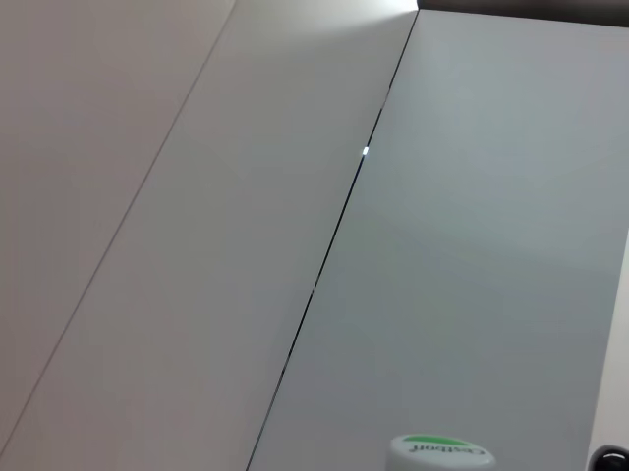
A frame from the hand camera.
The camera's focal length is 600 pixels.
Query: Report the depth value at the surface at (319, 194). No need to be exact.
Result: 0.85 metres
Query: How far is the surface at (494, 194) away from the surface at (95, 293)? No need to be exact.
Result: 0.60 metres
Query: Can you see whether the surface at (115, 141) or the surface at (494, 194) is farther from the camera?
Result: The surface at (494, 194)
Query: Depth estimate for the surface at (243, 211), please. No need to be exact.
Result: 0.69 metres
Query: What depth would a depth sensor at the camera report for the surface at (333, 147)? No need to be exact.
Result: 0.87 metres
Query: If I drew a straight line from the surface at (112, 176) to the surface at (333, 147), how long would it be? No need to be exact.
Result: 0.42 metres
